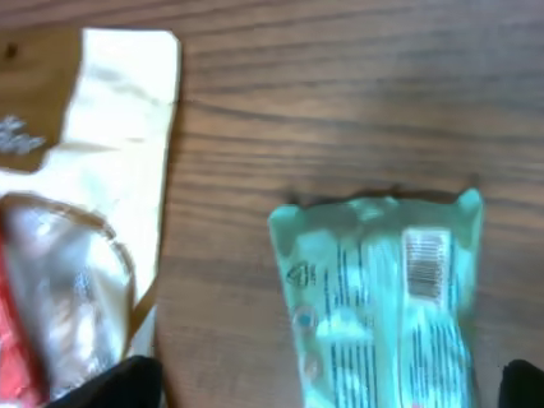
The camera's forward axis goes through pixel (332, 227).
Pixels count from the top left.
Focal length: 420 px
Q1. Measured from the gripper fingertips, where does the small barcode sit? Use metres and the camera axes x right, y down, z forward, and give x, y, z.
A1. [0.033, -0.022, 0.053]

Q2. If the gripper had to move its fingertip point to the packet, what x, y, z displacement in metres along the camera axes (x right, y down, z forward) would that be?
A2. [0.020, 0.002, 0.060]

